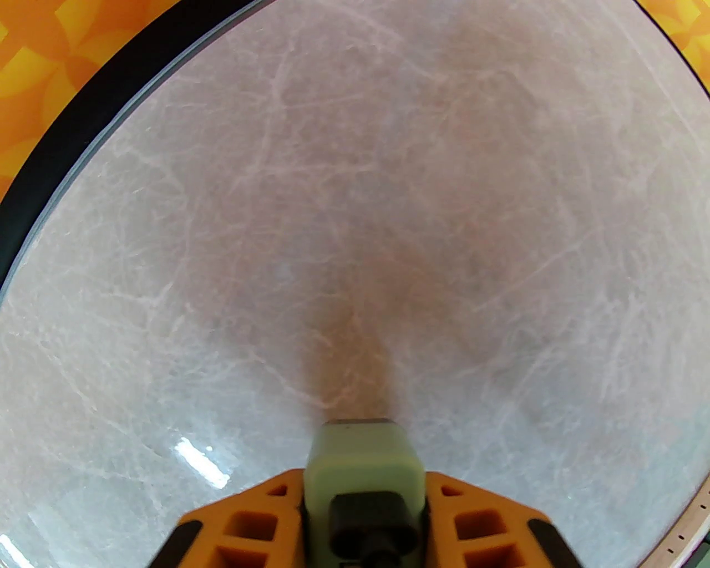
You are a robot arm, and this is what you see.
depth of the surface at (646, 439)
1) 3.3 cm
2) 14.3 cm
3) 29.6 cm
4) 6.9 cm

2

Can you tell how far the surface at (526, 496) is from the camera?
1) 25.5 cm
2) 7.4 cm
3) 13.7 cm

3

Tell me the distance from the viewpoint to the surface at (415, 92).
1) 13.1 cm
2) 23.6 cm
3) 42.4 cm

1

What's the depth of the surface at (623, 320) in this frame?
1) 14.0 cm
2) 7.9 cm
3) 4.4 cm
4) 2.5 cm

1

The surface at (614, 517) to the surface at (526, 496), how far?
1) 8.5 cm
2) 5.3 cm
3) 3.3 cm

1

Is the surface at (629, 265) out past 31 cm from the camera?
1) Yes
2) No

2

